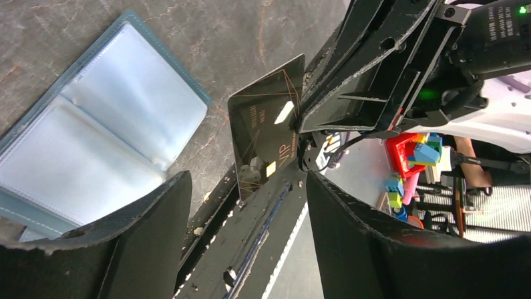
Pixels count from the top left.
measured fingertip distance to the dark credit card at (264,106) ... 3.7 cm
